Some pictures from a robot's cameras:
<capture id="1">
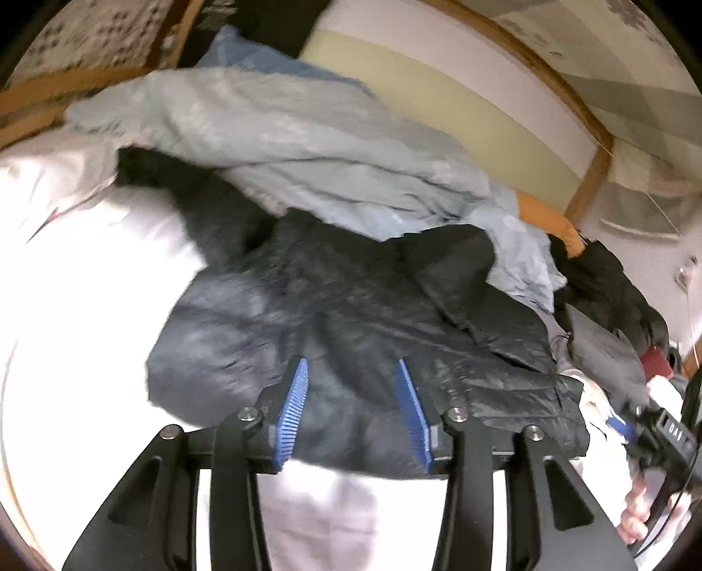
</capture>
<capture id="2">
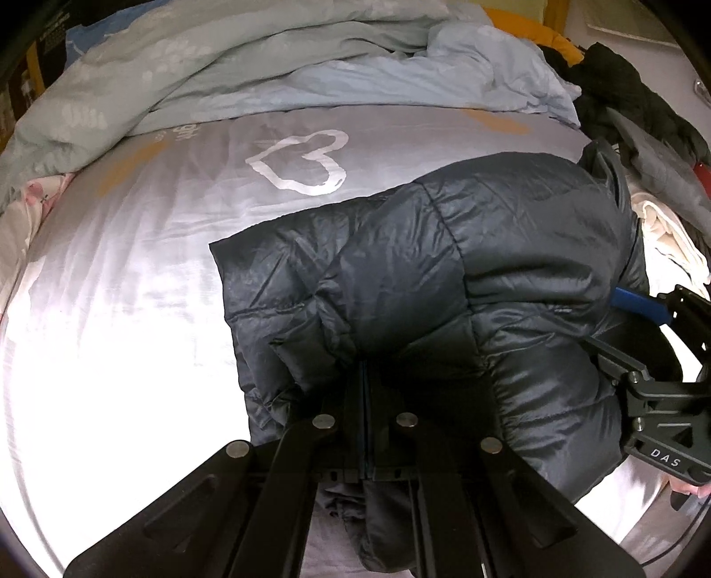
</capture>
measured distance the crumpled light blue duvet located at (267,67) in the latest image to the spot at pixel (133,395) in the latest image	486 mm.
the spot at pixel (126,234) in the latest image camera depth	193 mm.
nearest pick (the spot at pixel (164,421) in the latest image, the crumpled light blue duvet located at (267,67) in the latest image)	The spot at pixel (164,421) in the latest image.
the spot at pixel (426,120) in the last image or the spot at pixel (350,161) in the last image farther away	The spot at pixel (426,120) in the last image.
